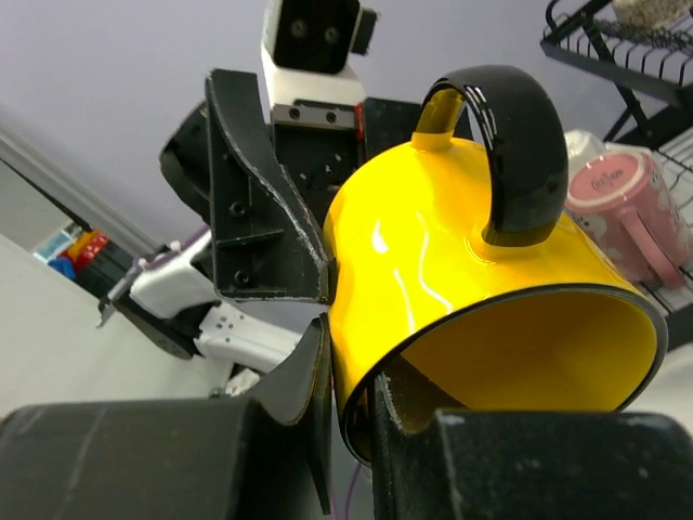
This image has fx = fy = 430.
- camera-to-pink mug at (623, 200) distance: 39.2 centimetres
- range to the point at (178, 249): 41.7 centimetres
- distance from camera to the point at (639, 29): 41.6 centimetres
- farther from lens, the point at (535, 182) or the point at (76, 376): The point at (76, 376)
